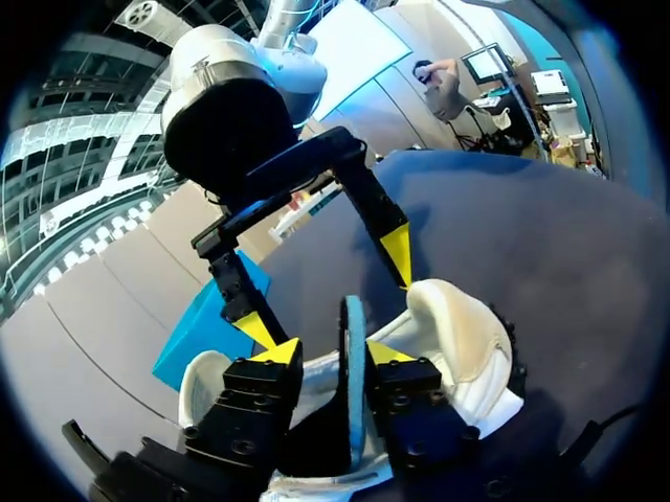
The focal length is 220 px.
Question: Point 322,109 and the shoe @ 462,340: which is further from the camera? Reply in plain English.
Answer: Comparing how far point 322,109 and the shoe @ 462,340 are from the camera, the farther is point 322,109.

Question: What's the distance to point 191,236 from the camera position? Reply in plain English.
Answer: The camera is separated from point 191,236 by 2.179 m.

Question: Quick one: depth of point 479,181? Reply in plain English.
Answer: Point 479,181 is at a depth of 0.302 m.

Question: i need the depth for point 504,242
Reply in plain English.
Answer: From the viewpoint of this photo, point 504,242 is 0.198 m away.

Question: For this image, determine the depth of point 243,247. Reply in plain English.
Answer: The photo places point 243,247 at a depth of 2.663 m.

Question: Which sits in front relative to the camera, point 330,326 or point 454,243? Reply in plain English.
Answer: When point 330,326 and point 454,243 are compared by distance to the camera, the closer is point 454,243.

